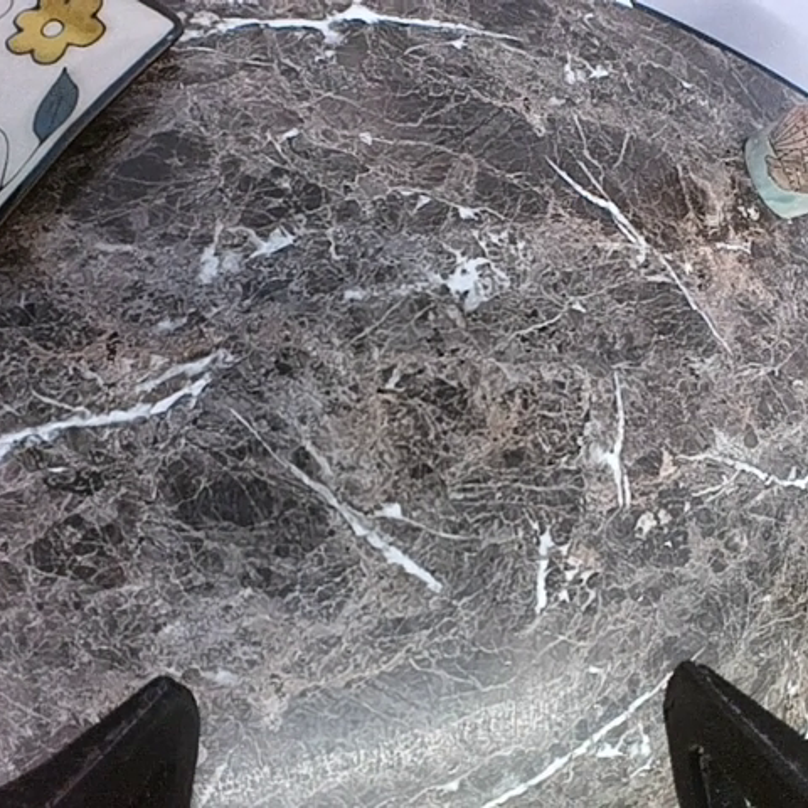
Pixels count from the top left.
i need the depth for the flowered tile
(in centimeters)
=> 18.2 cm
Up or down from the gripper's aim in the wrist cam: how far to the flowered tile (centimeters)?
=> 14.6 cm up
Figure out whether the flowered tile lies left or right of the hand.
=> Left
